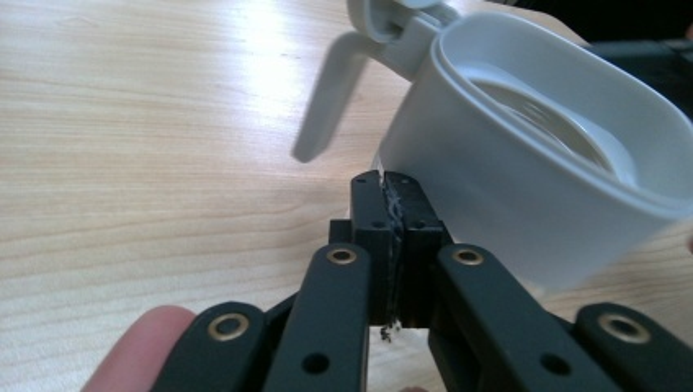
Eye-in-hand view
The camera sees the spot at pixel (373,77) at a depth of 27.4cm.
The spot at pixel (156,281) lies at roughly 13.3cm from the camera.
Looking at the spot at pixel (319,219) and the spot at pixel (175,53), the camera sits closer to the spot at pixel (319,219).
